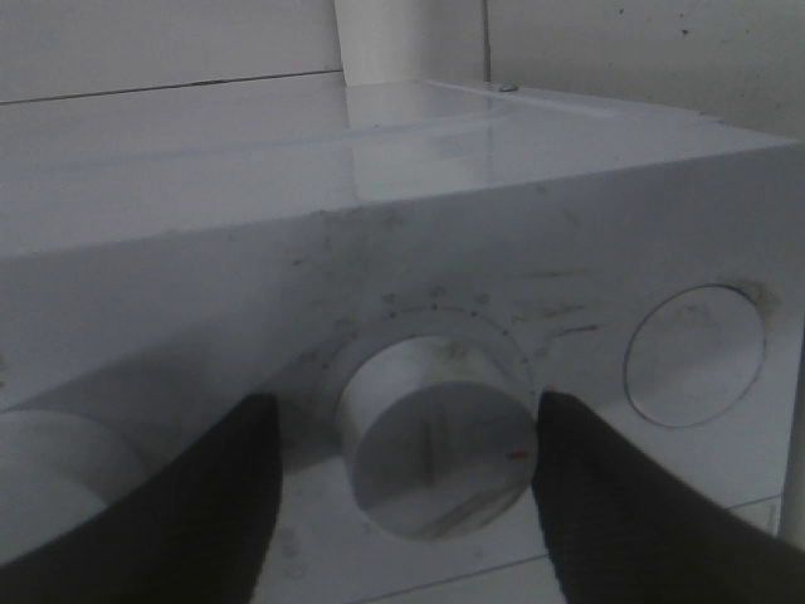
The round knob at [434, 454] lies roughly 0.007 m from the fingertips.
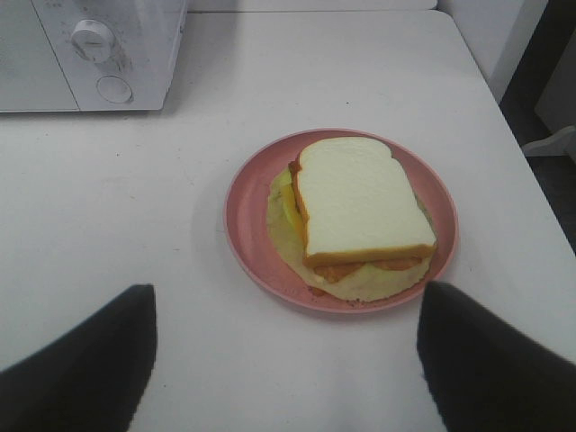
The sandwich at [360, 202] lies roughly 0.273 m from the fingertips.
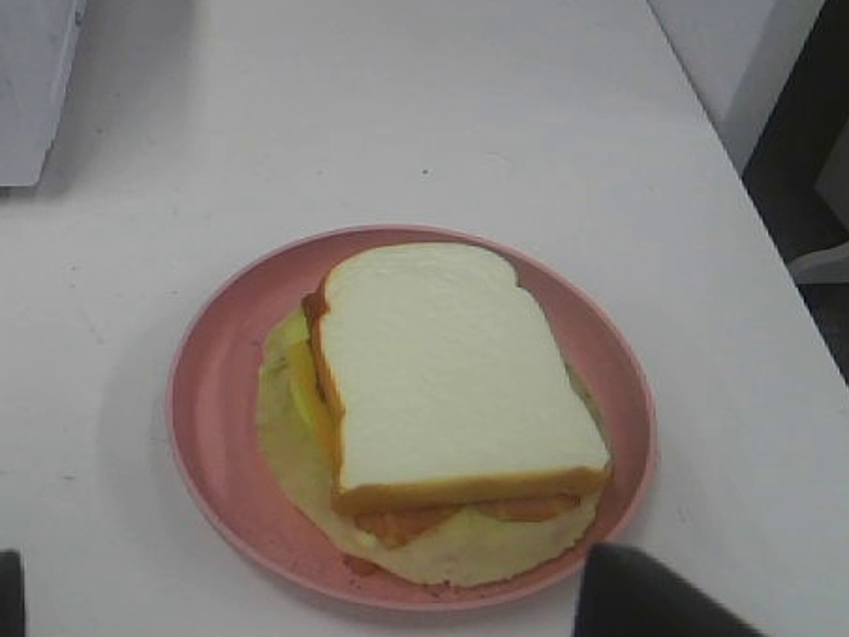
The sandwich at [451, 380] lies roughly 0.273 m from the fingertips.
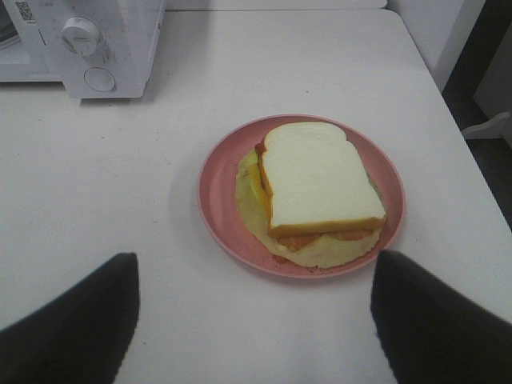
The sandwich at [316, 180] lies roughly 0.272 m from the fingertips.
